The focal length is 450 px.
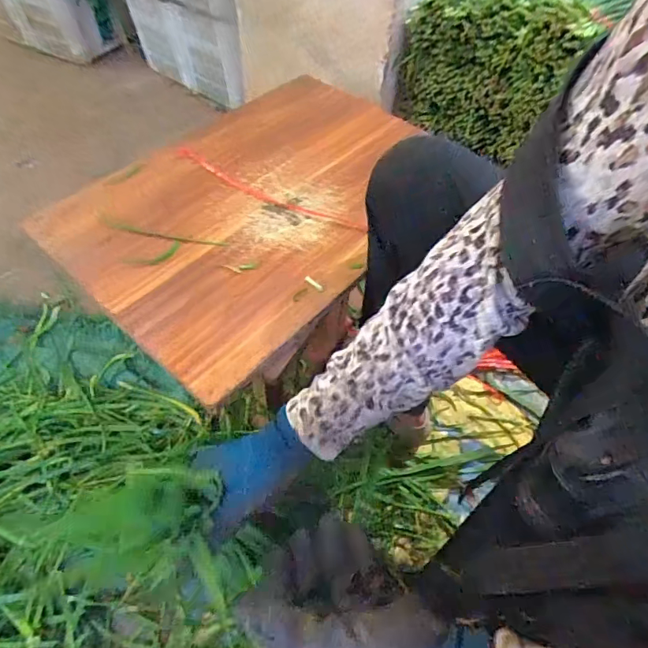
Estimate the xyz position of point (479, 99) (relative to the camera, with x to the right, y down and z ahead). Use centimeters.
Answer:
(27.9, -40.2, 80.3)

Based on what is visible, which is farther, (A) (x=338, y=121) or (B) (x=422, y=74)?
(B) (x=422, y=74)

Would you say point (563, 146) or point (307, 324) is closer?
point (563, 146)

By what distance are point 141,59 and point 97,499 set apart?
1.170m

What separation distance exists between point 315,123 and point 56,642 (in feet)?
2.531

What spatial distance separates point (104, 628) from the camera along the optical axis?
0.540 meters

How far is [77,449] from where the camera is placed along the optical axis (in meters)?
0.645

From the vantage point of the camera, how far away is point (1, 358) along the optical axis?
0.762 metres

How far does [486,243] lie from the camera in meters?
0.296

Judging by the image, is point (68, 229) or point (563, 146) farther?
point (68, 229)

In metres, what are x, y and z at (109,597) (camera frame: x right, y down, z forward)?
(-0.265, 0.338, 0.553)

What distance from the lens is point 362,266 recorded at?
55.8 centimetres

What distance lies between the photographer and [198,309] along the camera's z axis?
510 mm

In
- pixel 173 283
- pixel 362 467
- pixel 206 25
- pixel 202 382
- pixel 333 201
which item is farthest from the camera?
pixel 206 25

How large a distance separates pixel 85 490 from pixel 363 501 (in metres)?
0.388

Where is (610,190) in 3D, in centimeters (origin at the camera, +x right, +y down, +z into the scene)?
(14.3, -6.7, 22.4)

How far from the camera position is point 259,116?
70.9cm

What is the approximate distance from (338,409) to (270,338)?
15.3 cm

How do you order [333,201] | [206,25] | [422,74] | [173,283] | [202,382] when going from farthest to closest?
[206,25], [422,74], [333,201], [173,283], [202,382]

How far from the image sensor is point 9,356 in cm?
76.3

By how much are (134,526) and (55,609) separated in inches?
4.58

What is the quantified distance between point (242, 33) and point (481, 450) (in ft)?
3.155

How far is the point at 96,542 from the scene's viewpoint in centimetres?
58.0
